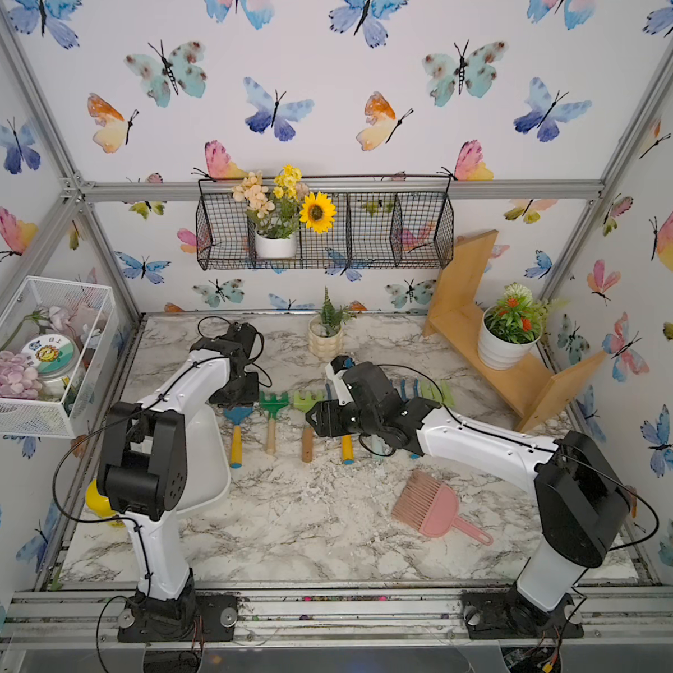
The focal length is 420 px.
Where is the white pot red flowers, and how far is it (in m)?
(512, 326), 0.898 m
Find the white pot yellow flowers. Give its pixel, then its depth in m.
(276, 211), 0.885 m
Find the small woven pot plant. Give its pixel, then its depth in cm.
(325, 331), 112.7 cm
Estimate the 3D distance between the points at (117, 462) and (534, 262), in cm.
110.2
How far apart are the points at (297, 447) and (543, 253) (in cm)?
81.4
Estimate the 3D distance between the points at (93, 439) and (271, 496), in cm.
48.1
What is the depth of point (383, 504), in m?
0.89
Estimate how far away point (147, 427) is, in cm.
54.4
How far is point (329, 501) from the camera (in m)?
0.89
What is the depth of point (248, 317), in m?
1.24
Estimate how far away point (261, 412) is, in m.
1.03
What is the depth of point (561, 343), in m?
1.17
